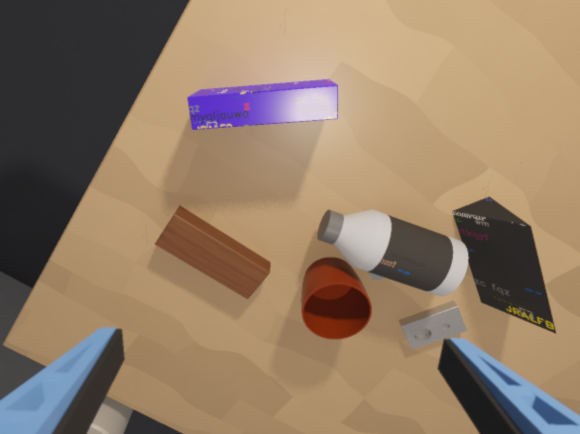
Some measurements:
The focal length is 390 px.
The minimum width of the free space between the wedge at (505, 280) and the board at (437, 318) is 1 inch.
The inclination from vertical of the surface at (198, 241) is 90 deg.
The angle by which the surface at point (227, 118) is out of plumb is 90 deg.
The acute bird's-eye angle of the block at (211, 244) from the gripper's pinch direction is 33 deg.
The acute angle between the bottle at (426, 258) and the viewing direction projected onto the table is 65 deg.
